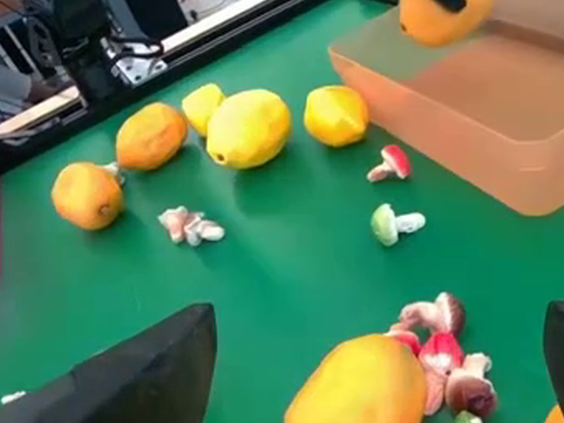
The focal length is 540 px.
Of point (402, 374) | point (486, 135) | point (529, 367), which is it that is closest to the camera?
point (402, 374)

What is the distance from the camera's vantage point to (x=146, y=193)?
0.545m

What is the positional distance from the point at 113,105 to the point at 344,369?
58.2 cm

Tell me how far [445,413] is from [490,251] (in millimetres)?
117

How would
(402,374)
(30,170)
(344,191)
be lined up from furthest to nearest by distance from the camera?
(30,170) → (344,191) → (402,374)

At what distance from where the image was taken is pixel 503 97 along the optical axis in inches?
17.99

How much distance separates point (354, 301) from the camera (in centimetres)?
34.5

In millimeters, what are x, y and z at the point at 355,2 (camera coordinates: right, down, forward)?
(103, -285, 749)

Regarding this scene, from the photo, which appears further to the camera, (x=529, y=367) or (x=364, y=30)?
(x=364, y=30)

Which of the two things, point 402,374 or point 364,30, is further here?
point 364,30

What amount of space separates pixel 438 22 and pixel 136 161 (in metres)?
0.317

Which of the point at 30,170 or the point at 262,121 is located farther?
the point at 30,170

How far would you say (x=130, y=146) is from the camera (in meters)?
0.554

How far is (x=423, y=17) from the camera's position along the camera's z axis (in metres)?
0.392

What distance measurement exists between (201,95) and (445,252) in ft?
1.043

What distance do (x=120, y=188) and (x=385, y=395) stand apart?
361 mm

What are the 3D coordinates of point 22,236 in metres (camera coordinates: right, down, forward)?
(-0.257, 0.026, 0.566)

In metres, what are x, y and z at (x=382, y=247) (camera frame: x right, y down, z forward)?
(0.070, 0.025, 0.372)

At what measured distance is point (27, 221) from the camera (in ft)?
1.925

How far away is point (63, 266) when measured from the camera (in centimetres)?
49.8

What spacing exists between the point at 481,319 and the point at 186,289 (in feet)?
0.712

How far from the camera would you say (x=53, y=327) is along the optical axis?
43.6 centimetres

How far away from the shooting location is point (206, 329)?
102 mm
